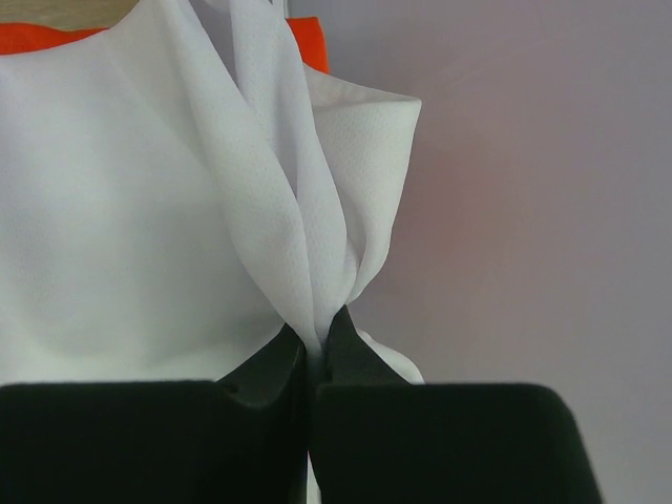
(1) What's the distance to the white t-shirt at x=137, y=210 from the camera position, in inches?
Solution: 6.1
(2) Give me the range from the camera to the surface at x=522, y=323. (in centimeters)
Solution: 23.8
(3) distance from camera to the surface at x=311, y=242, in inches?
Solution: 4.7
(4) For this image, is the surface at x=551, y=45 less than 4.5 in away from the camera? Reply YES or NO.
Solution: NO
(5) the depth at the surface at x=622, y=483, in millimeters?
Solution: 221
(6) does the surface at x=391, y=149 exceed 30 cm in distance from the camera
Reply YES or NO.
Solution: NO
